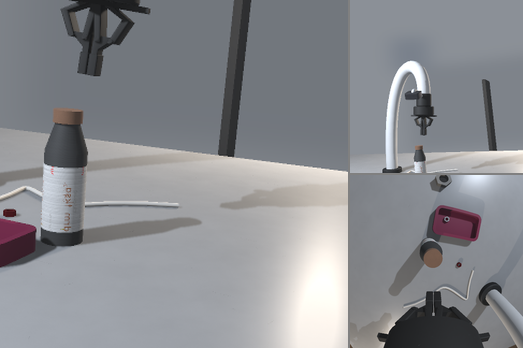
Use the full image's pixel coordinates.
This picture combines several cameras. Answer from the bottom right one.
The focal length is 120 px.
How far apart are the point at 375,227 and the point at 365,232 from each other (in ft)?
0.12

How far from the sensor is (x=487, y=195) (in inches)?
11.39

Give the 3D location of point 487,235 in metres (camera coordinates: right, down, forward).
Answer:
(0.153, -0.080, 0.325)

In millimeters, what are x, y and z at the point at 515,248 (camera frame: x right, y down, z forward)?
(279, -48, 349)

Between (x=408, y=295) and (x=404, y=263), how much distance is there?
10.6 centimetres

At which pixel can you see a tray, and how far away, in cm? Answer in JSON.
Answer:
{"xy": [456, 223], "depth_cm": 30.3}

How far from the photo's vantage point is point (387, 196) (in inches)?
10.32

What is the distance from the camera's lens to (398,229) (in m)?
0.29

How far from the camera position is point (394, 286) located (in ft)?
1.10

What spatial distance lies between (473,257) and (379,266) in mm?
279

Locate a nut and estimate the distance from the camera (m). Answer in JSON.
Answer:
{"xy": [460, 265], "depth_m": 0.336}

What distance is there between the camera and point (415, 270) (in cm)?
33.0

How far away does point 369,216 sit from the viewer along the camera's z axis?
0.27m

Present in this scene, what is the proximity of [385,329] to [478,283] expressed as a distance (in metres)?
0.40

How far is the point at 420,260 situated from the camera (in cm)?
32.3

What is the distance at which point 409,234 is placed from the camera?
299 mm

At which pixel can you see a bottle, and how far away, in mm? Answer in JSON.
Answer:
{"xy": [432, 253], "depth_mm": 180}

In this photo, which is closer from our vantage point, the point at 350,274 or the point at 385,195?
the point at 385,195
